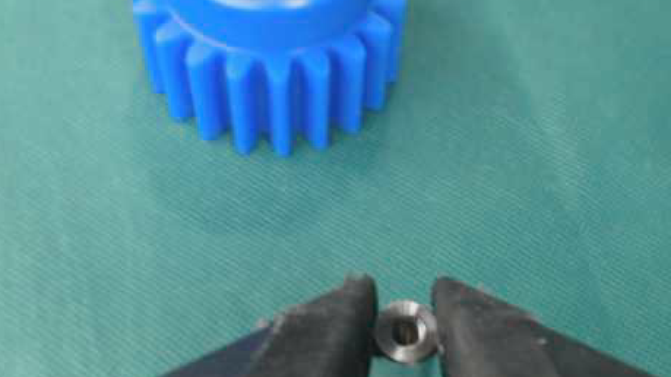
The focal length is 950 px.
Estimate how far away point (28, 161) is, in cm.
22.3
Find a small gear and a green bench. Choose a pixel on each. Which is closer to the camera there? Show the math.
Small gear: at (265, 16), depth ≈ 19.8 cm
Green bench: at (648, 111), depth ≈ 24.6 cm
Comparison: 19.8 < 24.6
Answer: small gear
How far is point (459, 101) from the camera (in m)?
0.243
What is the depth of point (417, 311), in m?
0.142
